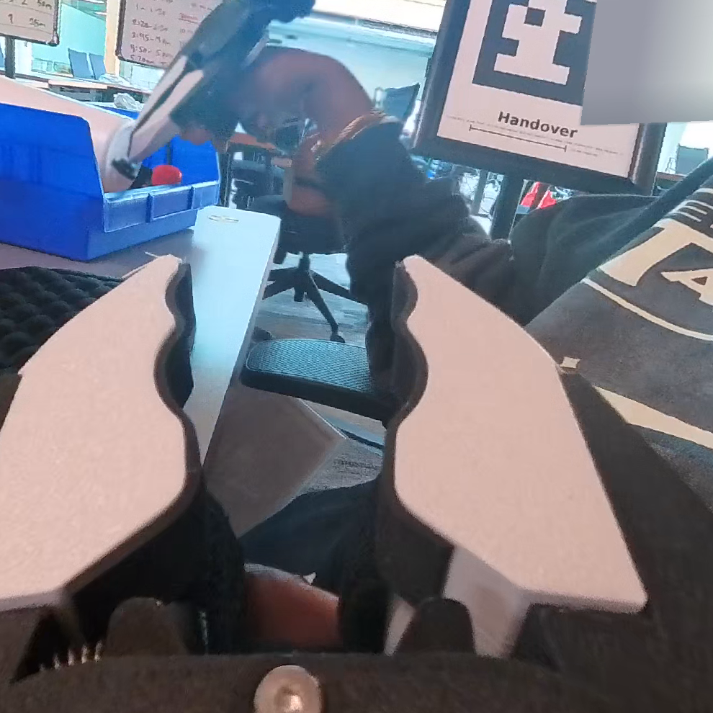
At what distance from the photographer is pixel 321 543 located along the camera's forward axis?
0.775ft

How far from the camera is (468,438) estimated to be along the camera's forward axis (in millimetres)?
83

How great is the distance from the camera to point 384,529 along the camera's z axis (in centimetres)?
7.8

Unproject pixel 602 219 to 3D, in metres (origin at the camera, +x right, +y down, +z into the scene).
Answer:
(0.133, -0.078, 0.330)

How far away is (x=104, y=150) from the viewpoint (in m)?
0.47

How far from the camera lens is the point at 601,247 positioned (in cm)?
31.0

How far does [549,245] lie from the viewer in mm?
357

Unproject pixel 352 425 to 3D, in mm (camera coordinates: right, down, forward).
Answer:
(-6, 49, 443)

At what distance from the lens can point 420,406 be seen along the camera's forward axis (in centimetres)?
8.8

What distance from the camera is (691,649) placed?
0.06m

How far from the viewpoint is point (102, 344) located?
94 mm
